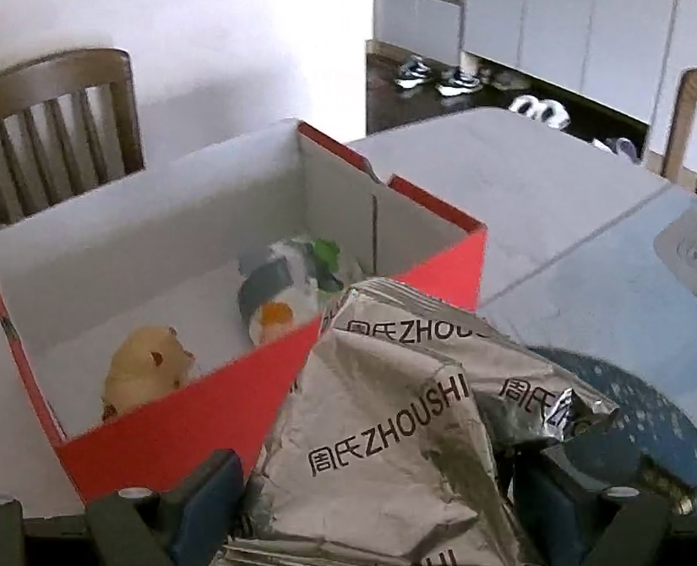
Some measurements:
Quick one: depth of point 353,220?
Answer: around 49.9 cm
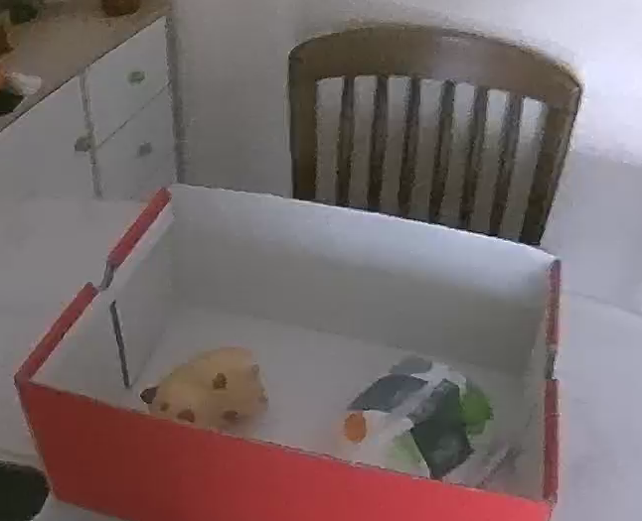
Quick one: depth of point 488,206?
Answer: around 125.6 cm
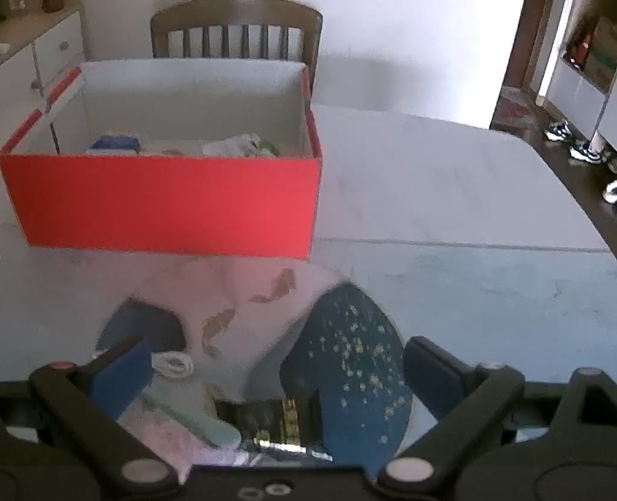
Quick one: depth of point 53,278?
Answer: around 36.0 cm
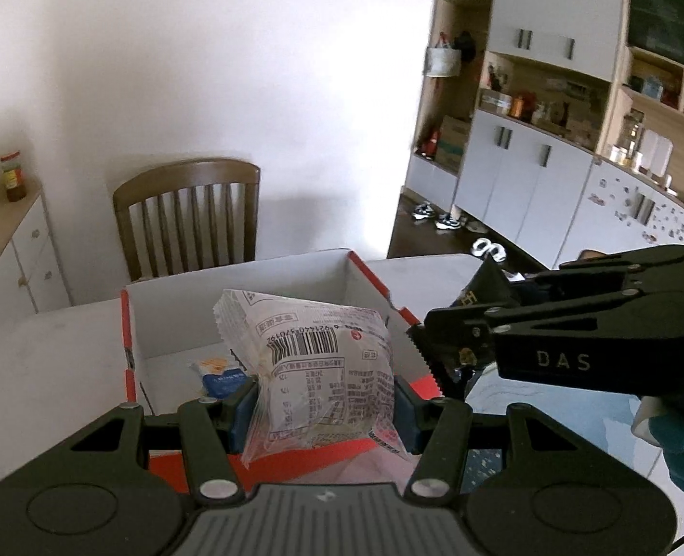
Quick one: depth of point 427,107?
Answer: around 283.9 cm
